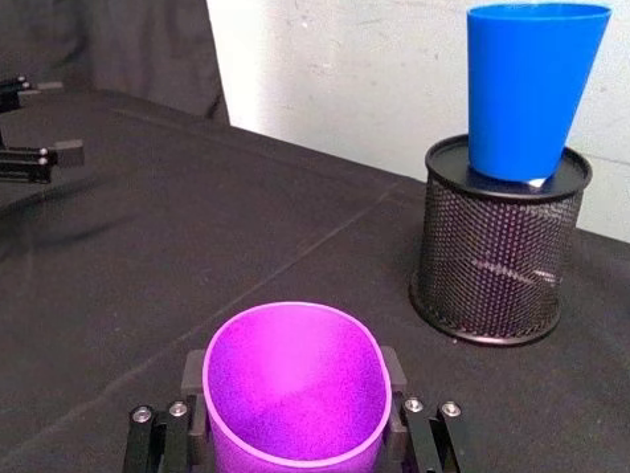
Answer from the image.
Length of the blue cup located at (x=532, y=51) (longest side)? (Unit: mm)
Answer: about 93 millimetres
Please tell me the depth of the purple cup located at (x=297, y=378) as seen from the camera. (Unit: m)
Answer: about 0.174 metres
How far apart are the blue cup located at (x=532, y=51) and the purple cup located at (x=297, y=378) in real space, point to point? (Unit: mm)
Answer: about 178 millimetres
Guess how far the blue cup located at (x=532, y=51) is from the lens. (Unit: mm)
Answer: about 233 millimetres
